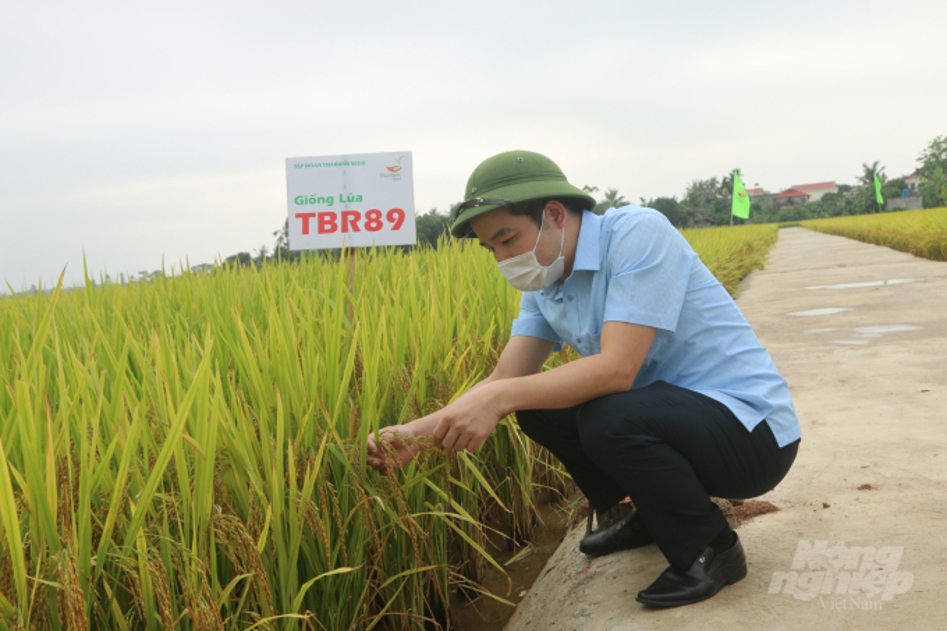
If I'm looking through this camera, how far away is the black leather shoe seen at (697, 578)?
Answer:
1.80 m
